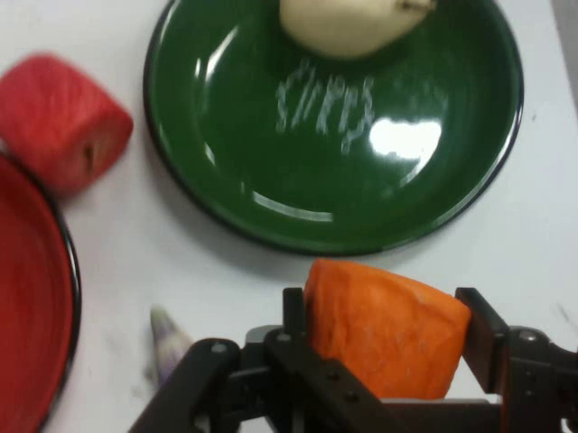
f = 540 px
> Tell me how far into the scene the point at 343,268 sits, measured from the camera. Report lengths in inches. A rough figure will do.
approx. 7 inches
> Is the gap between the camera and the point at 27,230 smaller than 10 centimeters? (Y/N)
N
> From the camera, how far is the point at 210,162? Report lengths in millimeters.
approx. 347 millimeters
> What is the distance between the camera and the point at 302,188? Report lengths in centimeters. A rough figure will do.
approx. 35 centimeters
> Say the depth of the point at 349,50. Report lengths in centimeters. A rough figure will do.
approx. 34 centimeters
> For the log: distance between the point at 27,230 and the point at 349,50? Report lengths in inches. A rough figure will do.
approx. 9 inches
